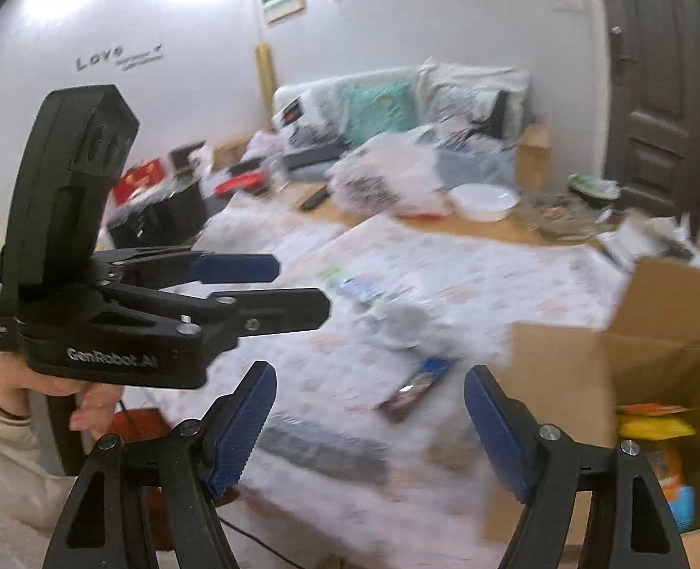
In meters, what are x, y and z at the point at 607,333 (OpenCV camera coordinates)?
(0.186, 0.035, 0.163)

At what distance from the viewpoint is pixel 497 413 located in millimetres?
81

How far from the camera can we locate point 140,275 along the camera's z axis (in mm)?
141

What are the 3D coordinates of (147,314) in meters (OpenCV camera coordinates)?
(-0.064, 0.009, 0.081)

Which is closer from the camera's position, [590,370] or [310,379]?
[590,370]

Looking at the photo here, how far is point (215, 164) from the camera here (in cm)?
179.5

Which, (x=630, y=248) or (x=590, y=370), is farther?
(x=630, y=248)

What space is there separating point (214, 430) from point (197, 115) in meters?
2.255

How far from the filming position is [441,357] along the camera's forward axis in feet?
0.982

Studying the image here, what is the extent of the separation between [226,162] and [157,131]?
55.2 cm

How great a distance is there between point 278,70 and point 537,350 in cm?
259.6

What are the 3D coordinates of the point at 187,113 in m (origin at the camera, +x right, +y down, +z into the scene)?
(-1.105, -1.140, 1.631)

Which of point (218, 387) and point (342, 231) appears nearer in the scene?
point (218, 387)

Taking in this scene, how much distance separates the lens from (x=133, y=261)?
13.7 centimetres

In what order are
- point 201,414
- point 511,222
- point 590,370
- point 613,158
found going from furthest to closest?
1. point 613,158
2. point 511,222
3. point 201,414
4. point 590,370

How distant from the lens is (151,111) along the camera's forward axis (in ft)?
4.646

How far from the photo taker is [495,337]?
329mm

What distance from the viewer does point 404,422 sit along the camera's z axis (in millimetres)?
266

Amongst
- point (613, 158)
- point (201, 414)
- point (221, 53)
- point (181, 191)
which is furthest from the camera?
point (221, 53)

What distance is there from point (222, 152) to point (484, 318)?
2039 mm

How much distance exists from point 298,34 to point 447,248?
2227mm

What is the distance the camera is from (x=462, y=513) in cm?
18.4

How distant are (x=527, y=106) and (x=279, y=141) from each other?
1.592 meters
